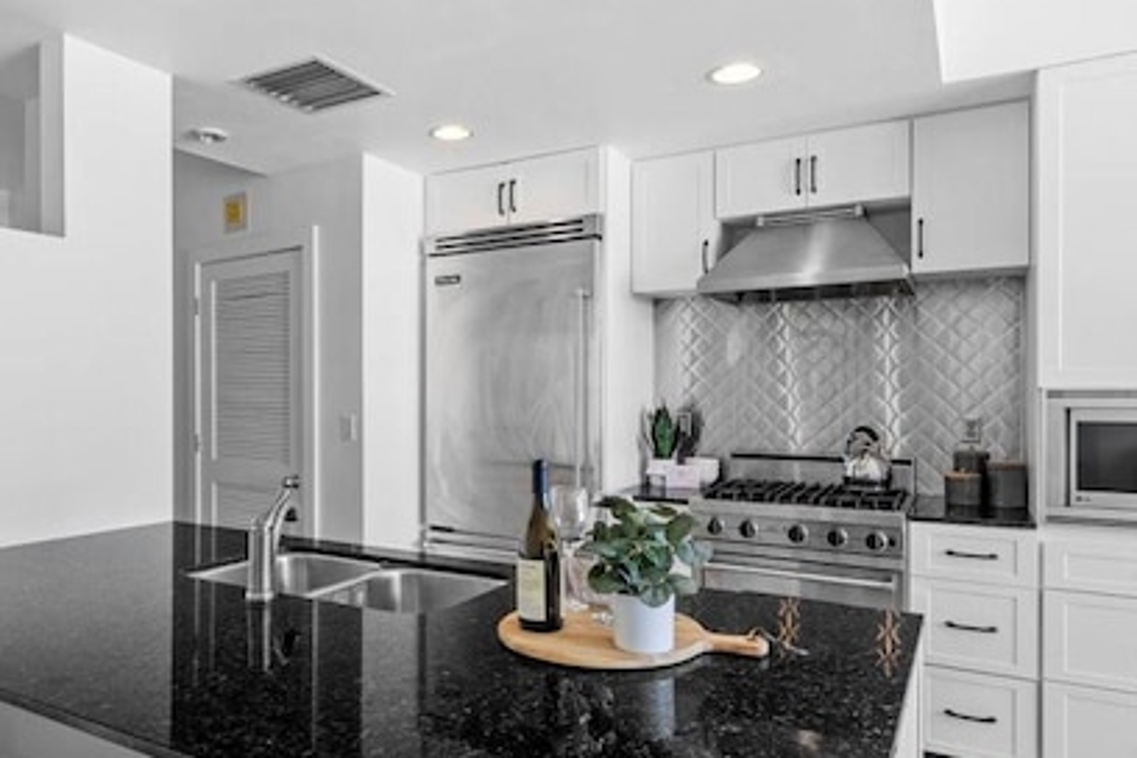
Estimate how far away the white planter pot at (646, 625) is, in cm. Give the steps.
Edge pixels: (610, 624), (675, 624)
True size ≈ 10.3 cm
Size in pixels = 675 - 610 = 65 px
Focal length ≈ 840 px
Distance = focal length * true size / size in pixels = 840 * 10.3 / 65 = 133.1 cm
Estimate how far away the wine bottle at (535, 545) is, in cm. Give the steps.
Edge pixels: (538, 458), (538, 632)
True size ≈ 30.4 cm
Size in pixels = 632 - 458 = 174 px
Distance = focal length * true size / size in pixels = 840 * 30.4 / 174 = 146.8 cm
